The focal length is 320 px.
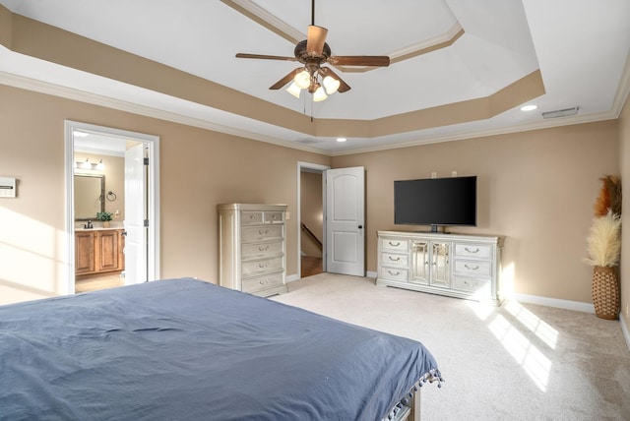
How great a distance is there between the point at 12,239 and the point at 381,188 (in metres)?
5.10

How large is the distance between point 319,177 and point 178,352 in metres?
8.13

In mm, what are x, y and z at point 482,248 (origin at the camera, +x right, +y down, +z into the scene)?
(2326, 525, 4484)

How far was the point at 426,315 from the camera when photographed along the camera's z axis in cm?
393

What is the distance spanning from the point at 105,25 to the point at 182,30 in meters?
0.64

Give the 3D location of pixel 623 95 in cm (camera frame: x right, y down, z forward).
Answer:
(311, -116, 326)

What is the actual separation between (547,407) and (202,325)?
2259mm

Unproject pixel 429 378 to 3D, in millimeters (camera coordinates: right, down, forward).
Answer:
(522, 763, 1472)

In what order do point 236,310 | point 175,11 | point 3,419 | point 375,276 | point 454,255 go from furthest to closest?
point 375,276
point 454,255
point 175,11
point 236,310
point 3,419

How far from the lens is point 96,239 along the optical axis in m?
6.05

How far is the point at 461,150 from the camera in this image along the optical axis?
515 centimetres

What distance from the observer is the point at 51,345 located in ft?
4.21

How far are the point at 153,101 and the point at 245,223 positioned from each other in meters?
1.82

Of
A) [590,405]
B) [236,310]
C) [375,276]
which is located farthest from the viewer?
[375,276]

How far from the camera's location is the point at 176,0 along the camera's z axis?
9.33 ft

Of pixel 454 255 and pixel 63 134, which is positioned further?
pixel 454 255

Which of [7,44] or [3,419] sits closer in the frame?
[3,419]

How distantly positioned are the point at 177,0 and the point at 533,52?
343 cm

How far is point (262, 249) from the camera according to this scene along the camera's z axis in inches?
181

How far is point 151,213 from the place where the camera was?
3.91 meters

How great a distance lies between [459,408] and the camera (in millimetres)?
2111

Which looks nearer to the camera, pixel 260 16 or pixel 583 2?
pixel 583 2

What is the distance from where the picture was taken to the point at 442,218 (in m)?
5.07
